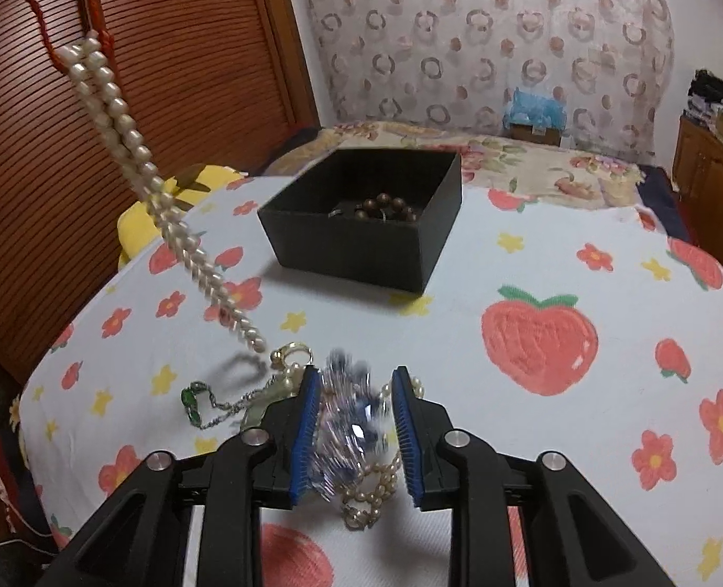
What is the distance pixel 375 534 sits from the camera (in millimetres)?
118

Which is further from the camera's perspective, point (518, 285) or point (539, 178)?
point (539, 178)

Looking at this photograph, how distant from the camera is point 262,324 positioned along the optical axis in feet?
0.746

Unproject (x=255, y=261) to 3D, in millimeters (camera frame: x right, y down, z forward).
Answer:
(-99, -30, 289)

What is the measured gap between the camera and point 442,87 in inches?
66.40

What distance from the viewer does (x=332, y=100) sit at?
81.29 inches

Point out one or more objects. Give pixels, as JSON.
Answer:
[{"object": "blurred blue-stone tiara", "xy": [350, 423]}, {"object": "necklace", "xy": [158, 189]}]

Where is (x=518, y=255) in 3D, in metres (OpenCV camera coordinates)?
(0.124, -0.030, 0.231)

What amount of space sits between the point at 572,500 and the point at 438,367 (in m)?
0.127

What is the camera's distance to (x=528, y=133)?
1.428 meters

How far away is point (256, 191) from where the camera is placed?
413 millimetres

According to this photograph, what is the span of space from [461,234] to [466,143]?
108.2 cm

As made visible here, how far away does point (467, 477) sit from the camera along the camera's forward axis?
6.2cm

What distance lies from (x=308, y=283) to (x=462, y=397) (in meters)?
0.146

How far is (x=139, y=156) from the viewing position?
0.319ft

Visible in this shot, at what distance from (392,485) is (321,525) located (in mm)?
40

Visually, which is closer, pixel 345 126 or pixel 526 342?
pixel 526 342

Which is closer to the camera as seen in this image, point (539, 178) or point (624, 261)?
point (624, 261)
